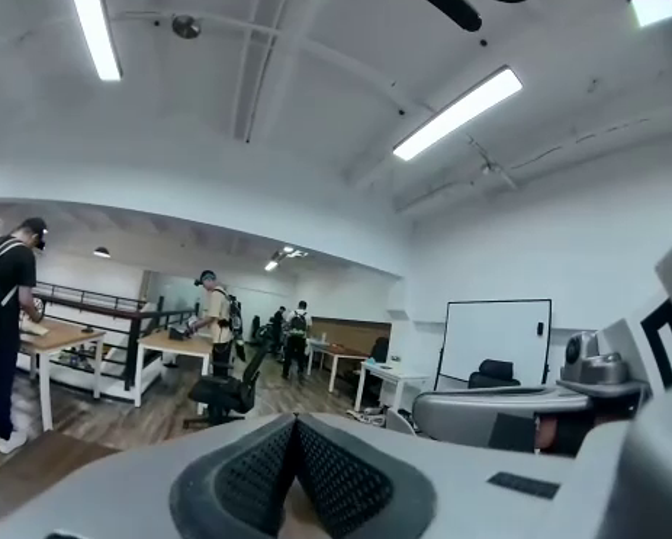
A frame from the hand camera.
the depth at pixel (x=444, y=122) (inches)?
62.0 in
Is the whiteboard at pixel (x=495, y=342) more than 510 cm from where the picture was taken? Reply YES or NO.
NO
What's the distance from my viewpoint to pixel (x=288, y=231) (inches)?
103.7 in
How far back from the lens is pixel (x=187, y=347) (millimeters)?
1868 mm
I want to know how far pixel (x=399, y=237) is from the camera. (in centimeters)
354.2 cm
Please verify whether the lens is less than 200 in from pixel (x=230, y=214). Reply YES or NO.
YES
